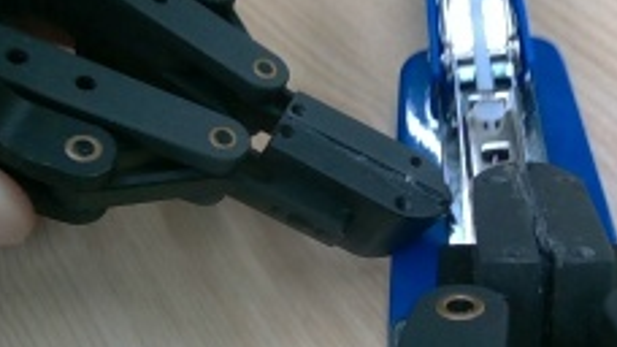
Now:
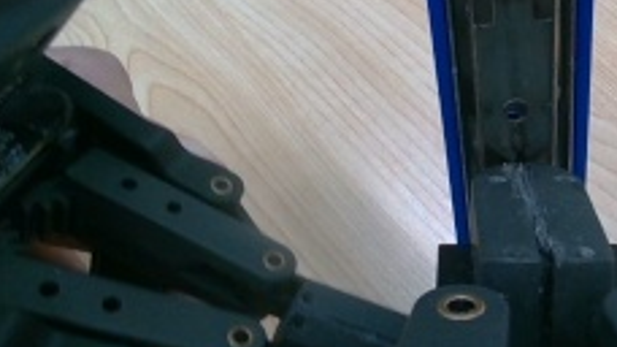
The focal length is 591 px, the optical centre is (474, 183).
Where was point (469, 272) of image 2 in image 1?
on the gripper
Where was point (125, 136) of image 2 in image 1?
moved
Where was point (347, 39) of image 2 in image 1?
out of view
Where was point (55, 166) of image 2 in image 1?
moved
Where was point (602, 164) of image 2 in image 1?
out of view
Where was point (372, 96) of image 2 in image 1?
out of view
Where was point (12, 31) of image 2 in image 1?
out of view
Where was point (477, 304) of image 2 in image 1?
on the gripper
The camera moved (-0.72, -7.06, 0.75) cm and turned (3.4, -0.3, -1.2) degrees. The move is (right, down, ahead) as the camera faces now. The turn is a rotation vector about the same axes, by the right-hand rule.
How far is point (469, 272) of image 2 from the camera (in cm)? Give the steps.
In image 1: it moves with the camera, so can't triangulate
Depth by eye ~ 8.3 cm
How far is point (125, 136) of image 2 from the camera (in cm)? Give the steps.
In image 1: it moved, so can't triangulate
Depth by eye ~ 12.3 cm
